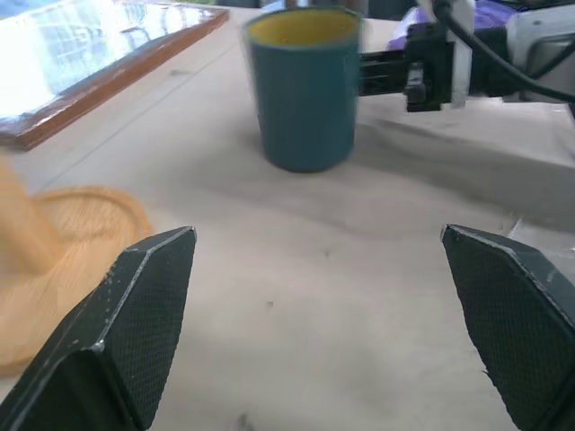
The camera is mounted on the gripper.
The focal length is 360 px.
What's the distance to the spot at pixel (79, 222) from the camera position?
20.2 cm
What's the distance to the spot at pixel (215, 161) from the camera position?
26.6 cm
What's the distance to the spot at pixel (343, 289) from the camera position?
17.7 cm
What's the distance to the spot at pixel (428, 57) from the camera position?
22.3 cm
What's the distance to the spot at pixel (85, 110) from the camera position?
33.4 cm
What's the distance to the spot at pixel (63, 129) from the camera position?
31.7 cm
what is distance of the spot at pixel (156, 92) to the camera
36.7 cm
